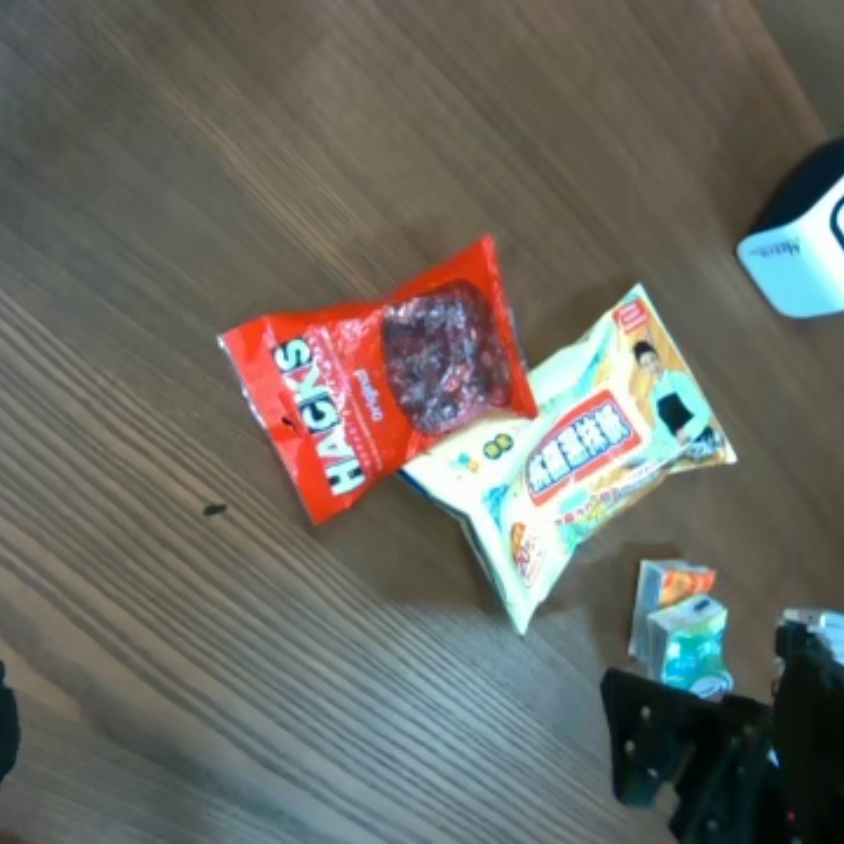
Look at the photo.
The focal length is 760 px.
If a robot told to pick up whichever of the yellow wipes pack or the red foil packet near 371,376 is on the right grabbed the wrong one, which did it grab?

the red foil packet

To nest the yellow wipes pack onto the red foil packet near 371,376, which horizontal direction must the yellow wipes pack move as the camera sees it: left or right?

left

